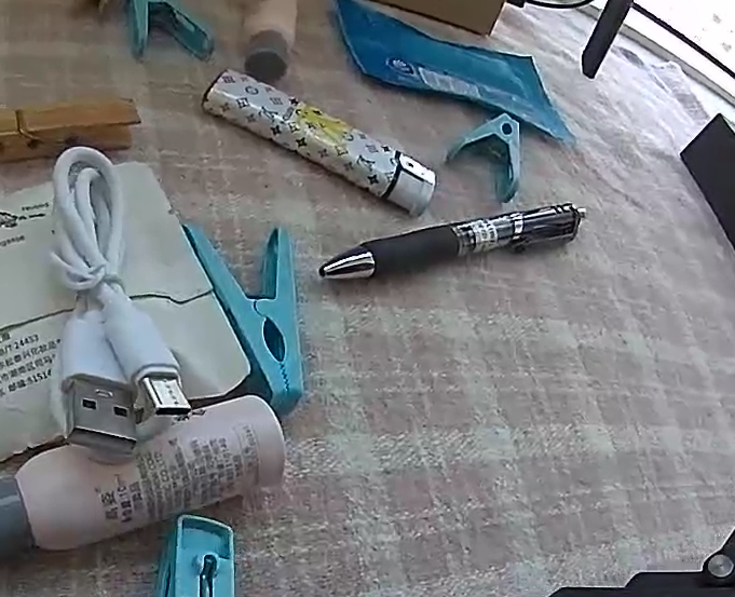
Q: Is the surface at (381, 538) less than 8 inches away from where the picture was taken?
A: yes
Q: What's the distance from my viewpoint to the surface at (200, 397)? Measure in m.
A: 0.142 metres
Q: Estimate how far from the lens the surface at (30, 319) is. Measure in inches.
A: 5.0 inches
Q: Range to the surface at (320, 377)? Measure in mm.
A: 171 millimetres
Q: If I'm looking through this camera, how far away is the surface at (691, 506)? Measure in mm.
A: 221 millimetres
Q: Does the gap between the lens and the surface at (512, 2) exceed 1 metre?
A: no
